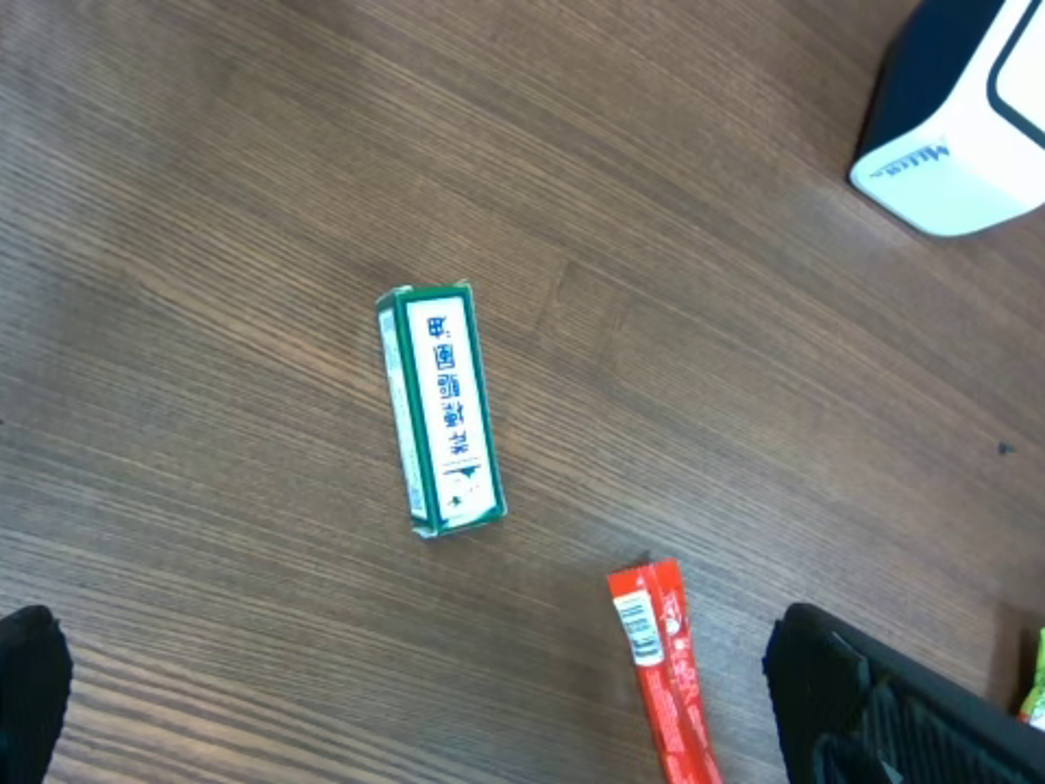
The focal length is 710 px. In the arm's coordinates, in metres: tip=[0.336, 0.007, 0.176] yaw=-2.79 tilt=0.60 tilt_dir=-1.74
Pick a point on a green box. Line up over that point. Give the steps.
Green box: pixel (427, 323)
Spot straight below the gripper: (261, 505)
Gap right in the image ≈ 0.057 m
Gap up in the image ≈ 0.071 m
Image right, in the arm's axes = (cos(yaw), sin(yaw)) = (cos(-2.79), sin(-2.79)) = (-0.939, -0.344)
Image up, in the arm's axes = (-sin(yaw), cos(yaw)) = (0.344, -0.939)
Move = gap right · image right + gap up · image up = 0.057 · (-0.939, -0.344) + 0.071 · (0.344, -0.939) = (-0.029, -0.086) m
New position = tip + move = (0.336, 0.007) + (-0.029, -0.086) = (0.307, -0.079) m
Distance to move = √((-0.029)² + (-0.086)²) = 0.091 m
Lined up before moving (within 0.02 m)? 0.091 ≥ 0.02, so no
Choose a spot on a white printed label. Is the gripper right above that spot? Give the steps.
White printed label: pixel (447, 369)
Spot straight below the gripper: (261, 505)
Gap right in the image ≈ 0.066 m
Gap up in the image ≈ 0.054 m
Image right, in the arm's axes = (cos(yaw), sin(yaw)) = (cos(-2.79), sin(-2.79)) = (-0.939, -0.344)
Image up, in the arm's axes = (-sin(yaw), cos(yaw)) = (0.344, -0.939)
Move = gap right · image right + gap up · image up = 0.066 · (-0.939, -0.344) + 0.054 · (0.344, -0.939) = (-0.043, -0.073) m
New position = tip + move = (0.336, 0.007) + (-0.043, -0.073) = (0.293, -0.066) m
Distance to move = √((-0.043)² + (-0.073)²) = 0.085 m
Lined up (within 0.02 m)? 0.085 ≥ 0.02, so no
